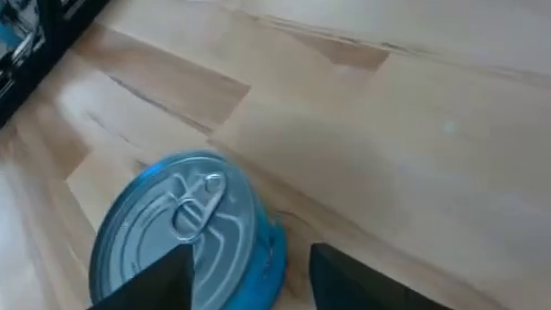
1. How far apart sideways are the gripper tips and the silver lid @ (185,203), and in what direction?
About 27 mm to the left, I think.
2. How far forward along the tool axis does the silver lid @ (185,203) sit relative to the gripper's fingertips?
53 mm.
